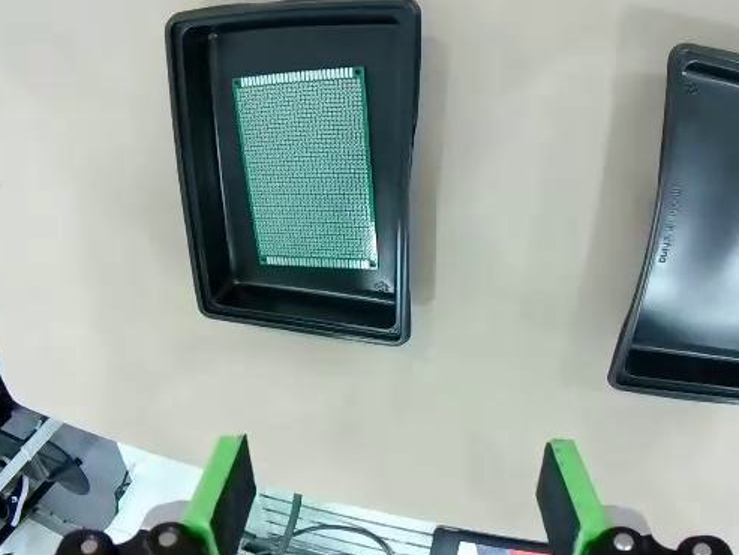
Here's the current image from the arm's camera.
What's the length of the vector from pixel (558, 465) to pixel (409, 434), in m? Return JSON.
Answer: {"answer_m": 0.271}
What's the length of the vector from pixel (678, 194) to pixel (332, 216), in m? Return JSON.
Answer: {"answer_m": 0.198}
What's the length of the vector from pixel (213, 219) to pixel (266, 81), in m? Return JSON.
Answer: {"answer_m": 0.092}
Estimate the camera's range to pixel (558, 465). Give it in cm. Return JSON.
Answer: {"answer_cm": 11.6}
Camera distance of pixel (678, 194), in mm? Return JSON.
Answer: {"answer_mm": 253}
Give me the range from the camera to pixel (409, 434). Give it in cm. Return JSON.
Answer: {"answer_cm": 37.8}
